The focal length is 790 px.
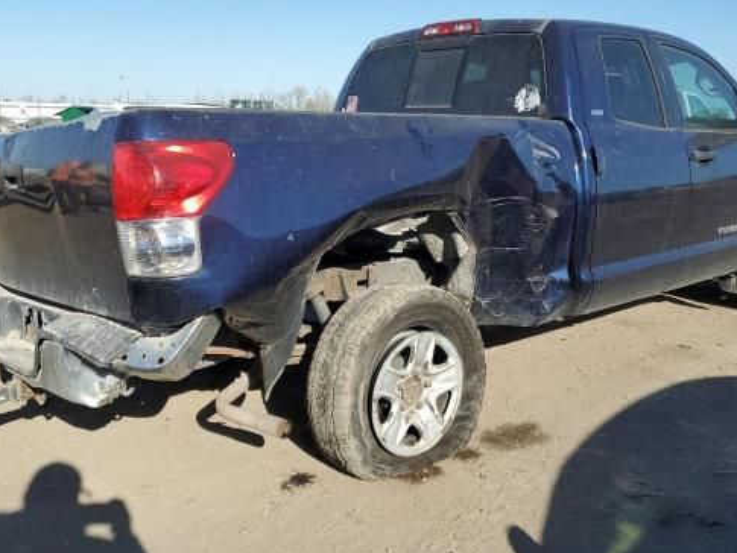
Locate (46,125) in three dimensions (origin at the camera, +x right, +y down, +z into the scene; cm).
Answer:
(-138, -65, 340)

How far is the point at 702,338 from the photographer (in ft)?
18.3

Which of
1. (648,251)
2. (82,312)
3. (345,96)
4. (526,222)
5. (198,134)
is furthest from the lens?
(345,96)

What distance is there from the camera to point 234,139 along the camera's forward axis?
110 inches

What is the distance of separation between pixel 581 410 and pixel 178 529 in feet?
7.24

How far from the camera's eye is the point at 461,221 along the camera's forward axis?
3.62m

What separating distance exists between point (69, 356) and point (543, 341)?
3.41 metres

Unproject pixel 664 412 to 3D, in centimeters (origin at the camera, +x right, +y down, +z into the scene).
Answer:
(158, 72, 419)

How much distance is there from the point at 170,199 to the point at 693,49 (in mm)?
3977

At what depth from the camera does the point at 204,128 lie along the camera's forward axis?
2750 mm

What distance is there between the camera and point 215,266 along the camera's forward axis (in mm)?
2797

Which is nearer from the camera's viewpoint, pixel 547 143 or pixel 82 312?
pixel 82 312

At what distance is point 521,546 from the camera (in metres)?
2.94

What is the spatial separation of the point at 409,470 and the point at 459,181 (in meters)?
1.30

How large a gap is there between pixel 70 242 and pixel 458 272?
1713 millimetres

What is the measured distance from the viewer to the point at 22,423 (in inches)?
162

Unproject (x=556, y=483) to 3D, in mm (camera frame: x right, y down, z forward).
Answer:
(811, 892, 3406)

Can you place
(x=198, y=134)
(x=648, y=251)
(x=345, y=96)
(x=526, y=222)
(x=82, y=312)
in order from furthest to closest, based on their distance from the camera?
(x=345, y=96) → (x=648, y=251) → (x=526, y=222) → (x=82, y=312) → (x=198, y=134)

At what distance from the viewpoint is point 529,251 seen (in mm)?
3916

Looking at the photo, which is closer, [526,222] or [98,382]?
[98,382]

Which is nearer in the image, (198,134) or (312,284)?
(198,134)

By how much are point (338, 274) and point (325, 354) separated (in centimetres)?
42

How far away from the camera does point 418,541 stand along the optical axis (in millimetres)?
3006
